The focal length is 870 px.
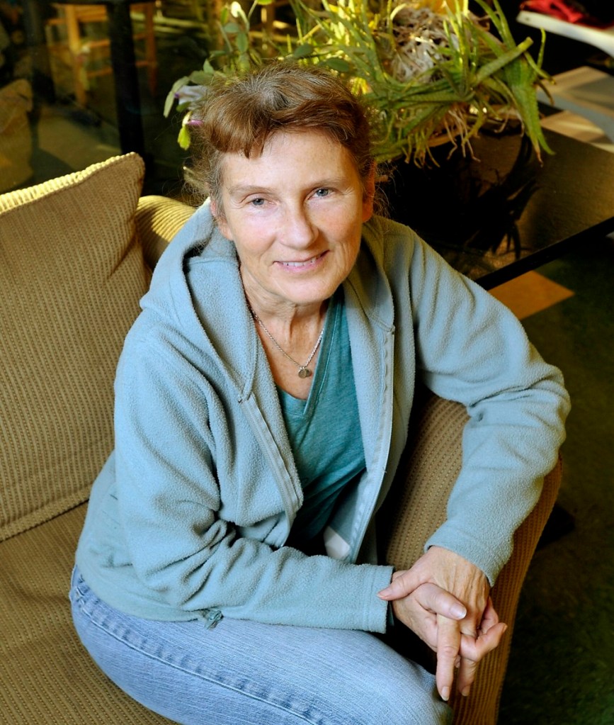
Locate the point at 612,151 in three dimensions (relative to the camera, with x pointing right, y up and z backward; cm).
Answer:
(79, 54, -223)

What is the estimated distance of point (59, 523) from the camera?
1469 mm

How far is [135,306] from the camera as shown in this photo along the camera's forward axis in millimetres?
1496

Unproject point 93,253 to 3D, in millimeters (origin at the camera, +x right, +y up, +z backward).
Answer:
(-355, 182, -1445)

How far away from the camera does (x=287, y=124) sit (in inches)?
39.9

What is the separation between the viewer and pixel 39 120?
106 inches

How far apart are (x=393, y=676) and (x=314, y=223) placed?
56 cm

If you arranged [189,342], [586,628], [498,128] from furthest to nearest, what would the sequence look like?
[498,128], [586,628], [189,342]

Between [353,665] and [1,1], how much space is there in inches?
90.2

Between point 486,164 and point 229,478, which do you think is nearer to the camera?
point 229,478

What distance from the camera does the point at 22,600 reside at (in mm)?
1338

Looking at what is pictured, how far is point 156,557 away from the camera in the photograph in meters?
1.11

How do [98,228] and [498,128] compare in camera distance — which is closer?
[98,228]

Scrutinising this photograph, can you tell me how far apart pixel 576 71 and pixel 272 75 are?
2.41 meters

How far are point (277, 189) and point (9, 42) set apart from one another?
195cm

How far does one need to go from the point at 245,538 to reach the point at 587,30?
2.49 meters

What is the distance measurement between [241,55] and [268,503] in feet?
3.45

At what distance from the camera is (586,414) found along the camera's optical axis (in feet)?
7.81

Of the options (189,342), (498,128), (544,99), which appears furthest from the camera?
(544,99)

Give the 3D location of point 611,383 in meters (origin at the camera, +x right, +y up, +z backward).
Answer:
(0.89, -0.06, -2.53)

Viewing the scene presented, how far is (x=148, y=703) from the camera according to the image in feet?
3.83

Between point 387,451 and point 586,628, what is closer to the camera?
point 387,451

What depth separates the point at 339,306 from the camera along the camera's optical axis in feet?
4.10
